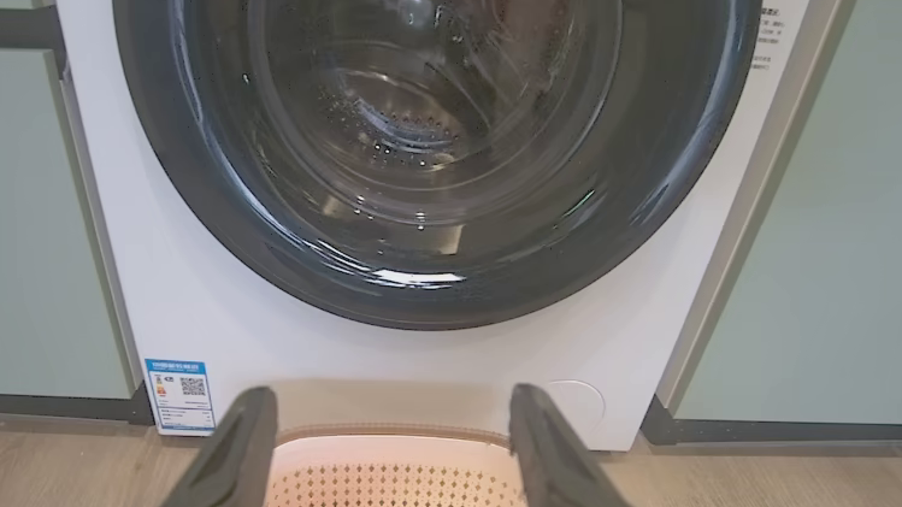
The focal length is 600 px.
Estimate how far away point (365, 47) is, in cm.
49.7
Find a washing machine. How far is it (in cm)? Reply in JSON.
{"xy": [422, 111], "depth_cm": 52.7}
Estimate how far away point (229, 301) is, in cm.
61.4
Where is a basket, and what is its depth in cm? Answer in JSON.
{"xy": [432, 478], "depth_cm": 61.4}
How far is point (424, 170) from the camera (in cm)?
55.5
